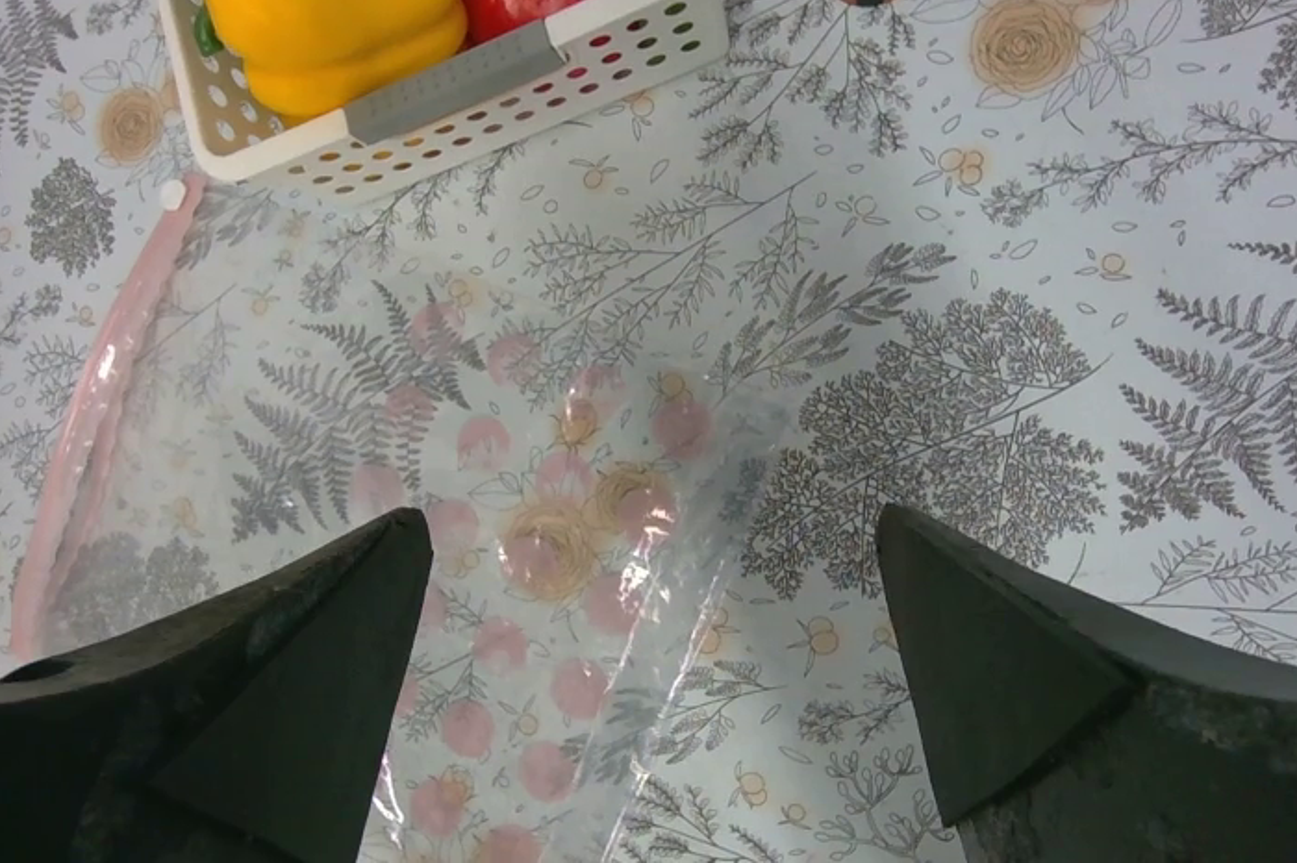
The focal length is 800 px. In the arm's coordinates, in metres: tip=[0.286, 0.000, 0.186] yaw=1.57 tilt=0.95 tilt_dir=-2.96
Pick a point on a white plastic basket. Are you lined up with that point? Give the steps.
White plastic basket: pixel (662, 43)
Spot straight below the gripper: (769, 494)
Error right in the image ~ -0.032 m
Error up in the image ~ 0.173 m
Image right, in the arm's axes = (cos(yaw), sin(yaw)) = (cos(1.57), sin(1.57)) = (0.001, 1.000)
Image up, in the arm's axes = (-sin(yaw), cos(yaw)) = (-1.000, 0.001)
Move = error right * image right + error up * image up = -0.032 * (0.001, 1.000) + 0.173 * (-1.000, 0.001) = (-0.173, -0.032) m
New position = tip + move = (0.286, 0.000) + (-0.173, -0.032) = (0.113, -0.032) m
Length of the move = sqrt((-0.173)**2 + (-0.032)**2) = 0.176 m
Lined up (within 0.02 m)? 0.176 >= 0.02, so no
